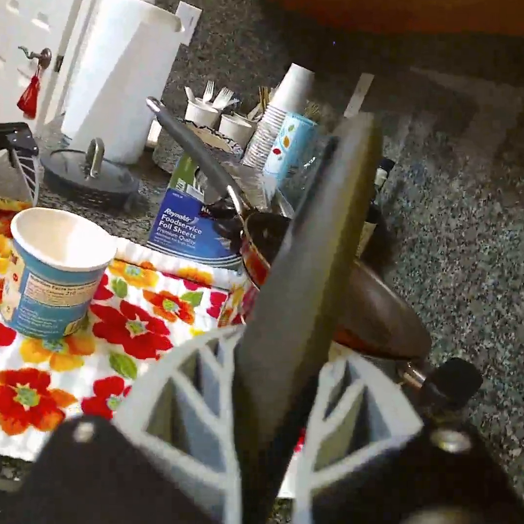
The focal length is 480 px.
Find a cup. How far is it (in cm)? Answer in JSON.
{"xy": [36, 283], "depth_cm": 36.3}
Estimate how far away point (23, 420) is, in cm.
30.4
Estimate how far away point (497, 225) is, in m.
0.562
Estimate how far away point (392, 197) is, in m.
0.818
